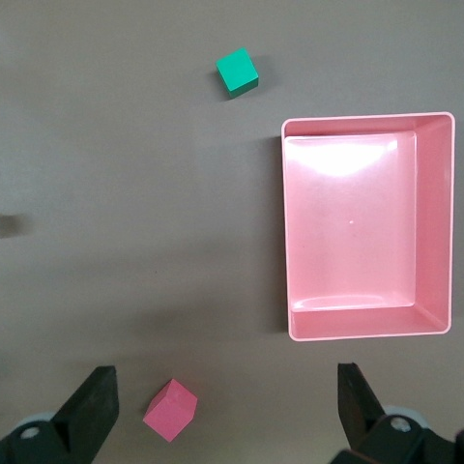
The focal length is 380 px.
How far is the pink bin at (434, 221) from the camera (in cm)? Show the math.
Physical span ~ 25.2 cm
Edges: (285, 230), (451, 224)
Span in pixels = sqrt((451 - 285)**2 + (230 - 224)**2) = 166 px
Distance = focal length * physical span / span in pixels = 380 * 25.2 / 166 = 57.7 cm
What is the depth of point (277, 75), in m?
0.596
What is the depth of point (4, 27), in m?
0.585
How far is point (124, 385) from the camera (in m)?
0.670
